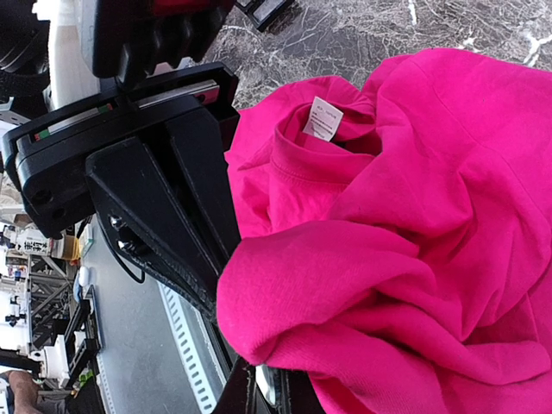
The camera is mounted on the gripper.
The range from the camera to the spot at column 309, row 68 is 29.3 centimeters.
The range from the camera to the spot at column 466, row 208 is 15.4 centimeters.
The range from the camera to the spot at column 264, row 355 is 7.2 centimeters.
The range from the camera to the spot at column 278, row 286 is 7.4 centimeters.
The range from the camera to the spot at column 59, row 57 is 6.9 centimeters.
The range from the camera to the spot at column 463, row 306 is 12.6 centimeters.
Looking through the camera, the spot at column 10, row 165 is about 7.1 centimeters away.
